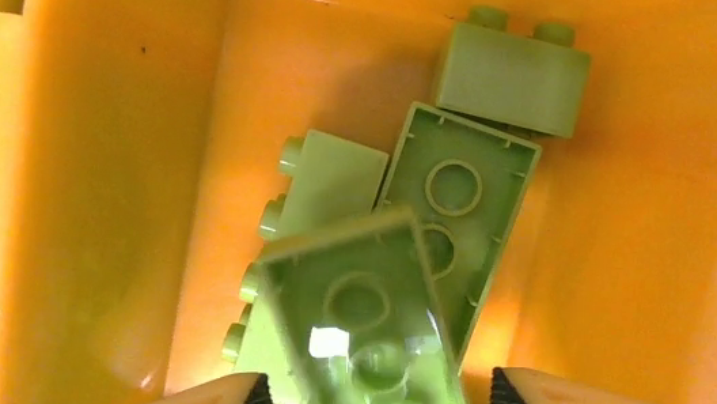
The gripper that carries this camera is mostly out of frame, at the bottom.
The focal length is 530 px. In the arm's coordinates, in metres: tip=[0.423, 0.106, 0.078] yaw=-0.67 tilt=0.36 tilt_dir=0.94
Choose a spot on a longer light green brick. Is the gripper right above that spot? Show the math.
Longer light green brick: pixel (365, 329)
Spot straight below the gripper: (382, 361)
Offset right in the image ≈ -0.003 m
Offset up in the image ≈ 0.007 m
Image right, in the arm's axes = (cos(yaw), sin(yaw)) = (cos(-0.67), sin(-0.67)) = (0.784, -0.621)
Image up, in the arm's axes = (-sin(yaw), cos(yaw)) = (0.621, 0.784)
Move = offset right × image right + offset up × image up = -0.003 × (0.784, -0.621) + 0.007 × (0.621, 0.784) = (0.002, 0.007) m
New position = tip + move = (0.423, 0.106) + (0.002, 0.007) = (0.425, 0.113) m
Distance to move = √(0.002² + 0.007²) = 0.007 m
Lined up (within 0.02 m)? 0.007 < 0.02, so yes
